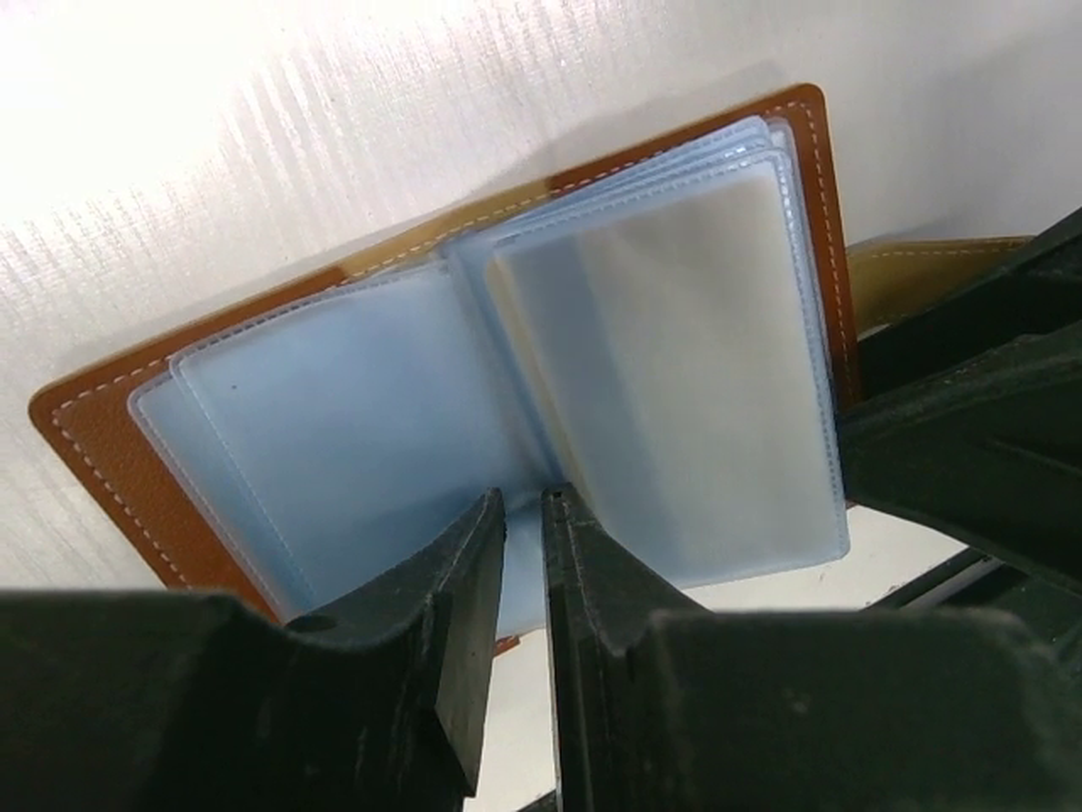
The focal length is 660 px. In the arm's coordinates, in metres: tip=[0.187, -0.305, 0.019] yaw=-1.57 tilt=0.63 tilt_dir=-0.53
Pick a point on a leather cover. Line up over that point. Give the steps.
Leather cover: pixel (80, 413)
Going straight down, the gripper lands at: (517, 497)
Error right in the image ≈ -0.081 m
Error up in the image ≈ 0.029 m
Image right, in the arm's axes = (cos(yaw), sin(yaw)) = (cos(-1.57), sin(-1.57)) = (0.001, -1.000)
Image up, in the arm's axes = (-sin(yaw), cos(yaw)) = (1.000, 0.001)
Move = error right × image right + error up × image up = -0.081 × (0.001, -1.000) + 0.029 × (1.000, 0.001) = (0.029, 0.081) m
Target = tip + move = (0.187, -0.305) + (0.029, 0.081) = (0.216, -0.224) m
Distance to move = √(0.029² + 0.081²) = 0.086 m
Lined up before the move (within 0.02 m)? 0.086 ≥ 0.02, so no
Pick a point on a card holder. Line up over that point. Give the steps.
Card holder: pixel (577, 342)
Going straight down, the gripper lands at: (517, 497)
Error right in the image ≈ 0.010 m
Error up in the image ≈ 0.038 m
Image right, in the arm's axes = (cos(yaw), sin(yaw)) = (cos(-1.57), sin(-1.57)) = (0.001, -1.000)
Image up, in the arm's axes = (-sin(yaw), cos(yaw)) = (1.000, 0.001)
Move = error right × image right + error up × image up = 0.010 × (0.001, -1.000) + 0.038 × (1.000, 0.001) = (0.038, -0.010) m
Target = tip + move = (0.187, -0.305) + (0.038, -0.010) = (0.225, -0.315) m
Distance to move = √(0.038² + (-0.010)²) = 0.039 m
Lined up before the move (within 0.02 m)? 0.039 ≥ 0.02, so no
